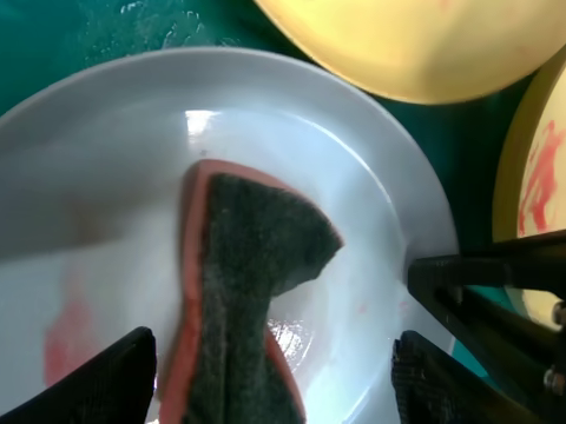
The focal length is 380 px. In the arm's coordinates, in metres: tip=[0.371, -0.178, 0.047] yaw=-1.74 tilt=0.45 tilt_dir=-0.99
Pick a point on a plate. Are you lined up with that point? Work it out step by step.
Plate: at (37, 242)
Going straight down, the gripper lands at: (251, 317)
Error right in the image ~ -0.061 m
Error up in the image ~ 0.020 m
Image right, in the arm's axes = (cos(yaw), sin(yaw)) = (cos(-1.74), sin(-1.74)) = (-0.168, -0.986)
Image up, in the arm's axes = (-sin(yaw), cos(yaw)) = (0.986, -0.168)
Move = error right * image right + error up * image up = -0.061 * (-0.168, -0.986) + 0.020 * (0.986, -0.168) = (0.030, 0.057) m
New position = tip + move = (0.371, -0.178) + (0.030, 0.057) = (0.401, -0.121) m
Length of the move = sqrt(0.030**2 + 0.057**2) = 0.064 m
Lined up (within 0.02 m)? 0.064 >= 0.02, so no
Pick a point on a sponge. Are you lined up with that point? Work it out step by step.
Sponge: at (263, 242)
Going straight down, the gripper lands at: (251, 317)
Error right in the image ~ 0.003 m
Error up in the image ~ 0.022 m
Image right, in the arm's axes = (cos(yaw), sin(yaw)) = (cos(-1.74), sin(-1.74)) = (-0.168, -0.986)
Image up, in the arm's axes = (-sin(yaw), cos(yaw)) = (0.986, -0.168)
Move = error right * image right + error up * image up = 0.003 * (-0.168, -0.986) + 0.022 * (0.986, -0.168) = (0.021, -0.007) m
New position = tip + move = (0.371, -0.178) + (0.021, -0.007) = (0.392, -0.185) m
Length of the move = sqrt(0.021**2 + (-0.007)**2) = 0.022 m
Lined up (within 0.02 m)? 0.022 >= 0.02, so no
